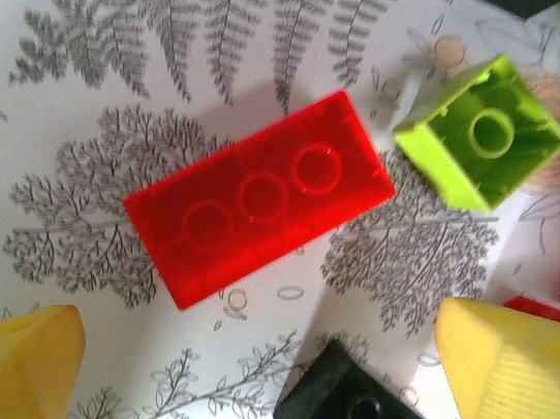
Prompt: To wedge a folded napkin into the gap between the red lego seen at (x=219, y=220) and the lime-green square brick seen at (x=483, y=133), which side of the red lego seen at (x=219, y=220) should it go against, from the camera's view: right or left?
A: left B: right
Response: B: right

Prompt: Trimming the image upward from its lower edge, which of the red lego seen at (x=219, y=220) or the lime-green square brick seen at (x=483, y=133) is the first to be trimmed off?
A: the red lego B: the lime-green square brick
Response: A: the red lego

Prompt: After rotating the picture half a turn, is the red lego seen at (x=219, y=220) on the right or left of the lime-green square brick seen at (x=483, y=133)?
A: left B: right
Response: B: right

